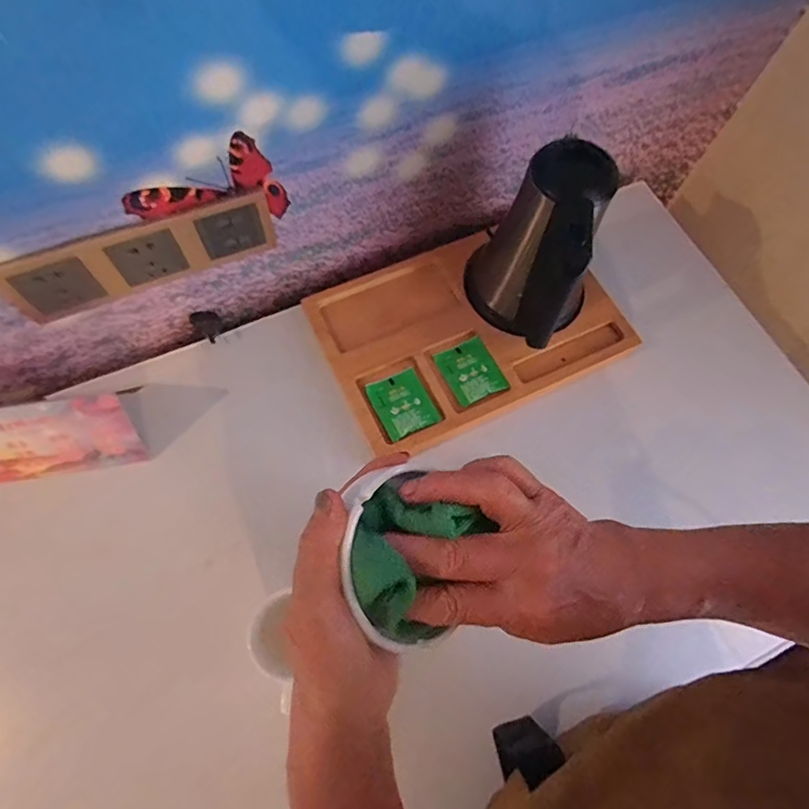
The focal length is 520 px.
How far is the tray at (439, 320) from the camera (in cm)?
62.3
